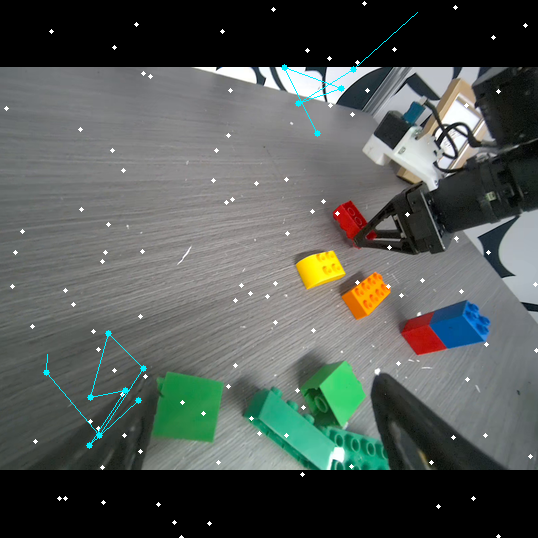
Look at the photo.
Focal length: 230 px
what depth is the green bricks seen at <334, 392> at 7.6 inches.
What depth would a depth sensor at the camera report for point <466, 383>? 12.9 inches.
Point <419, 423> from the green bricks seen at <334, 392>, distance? 5.1 inches.
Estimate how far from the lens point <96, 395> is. 5.8 inches.
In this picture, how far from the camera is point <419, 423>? 2.8 inches.
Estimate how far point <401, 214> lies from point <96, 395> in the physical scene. 12.3 inches.
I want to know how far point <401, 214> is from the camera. 10.0 inches.
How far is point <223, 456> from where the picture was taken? 6.5 inches.
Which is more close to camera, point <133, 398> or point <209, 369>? Point <133, 398>.
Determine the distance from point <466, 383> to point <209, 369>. 14.0 inches.
